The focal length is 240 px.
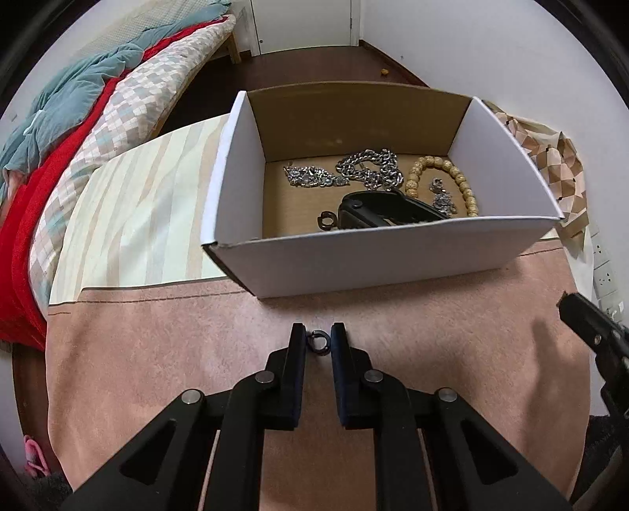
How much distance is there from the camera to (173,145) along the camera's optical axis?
21.6 centimetres

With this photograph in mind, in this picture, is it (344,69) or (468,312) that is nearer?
(468,312)

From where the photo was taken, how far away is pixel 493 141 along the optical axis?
0.403ft

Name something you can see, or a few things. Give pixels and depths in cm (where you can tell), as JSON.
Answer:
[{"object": "small dark ring", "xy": [319, 343]}, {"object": "pink blanket", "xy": [157, 354], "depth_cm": 12.9}, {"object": "white box", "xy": [385, 252], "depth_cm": 9.3}]

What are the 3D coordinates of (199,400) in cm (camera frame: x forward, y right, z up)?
(6.1, -3.7, -4.2)

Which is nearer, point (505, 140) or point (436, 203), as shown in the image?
point (505, 140)

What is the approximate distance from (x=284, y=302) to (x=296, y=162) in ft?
0.37

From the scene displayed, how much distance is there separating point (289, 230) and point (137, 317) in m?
0.13

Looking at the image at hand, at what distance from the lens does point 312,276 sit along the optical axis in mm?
111

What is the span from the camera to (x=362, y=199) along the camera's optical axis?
0.15 meters

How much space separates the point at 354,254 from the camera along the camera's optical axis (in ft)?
0.30

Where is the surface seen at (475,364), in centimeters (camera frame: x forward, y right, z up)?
(12.0, 10.1, -6.2)

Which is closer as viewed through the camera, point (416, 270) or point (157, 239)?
point (416, 270)

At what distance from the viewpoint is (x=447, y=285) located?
141 mm

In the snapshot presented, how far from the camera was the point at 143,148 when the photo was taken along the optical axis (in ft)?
0.73

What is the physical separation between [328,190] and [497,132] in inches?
5.46

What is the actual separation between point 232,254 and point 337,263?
4.2 centimetres

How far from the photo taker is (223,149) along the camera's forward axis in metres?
0.10
